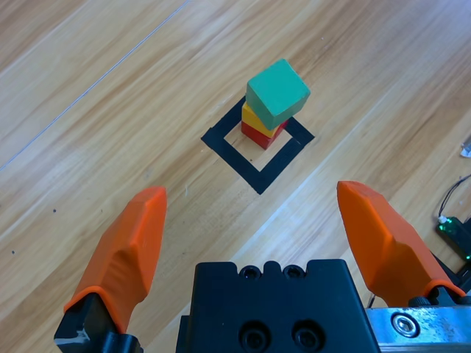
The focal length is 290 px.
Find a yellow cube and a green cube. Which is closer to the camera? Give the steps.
Yellow cube: pixel (251, 119), depth: about 30.7 cm
Green cube: pixel (277, 95), depth: about 24.9 cm
Compare the depths: 24.9 < 30.7
Closer to the camera: green cube
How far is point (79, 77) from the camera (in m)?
0.381
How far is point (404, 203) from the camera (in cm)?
35.0
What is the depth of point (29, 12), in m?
0.398
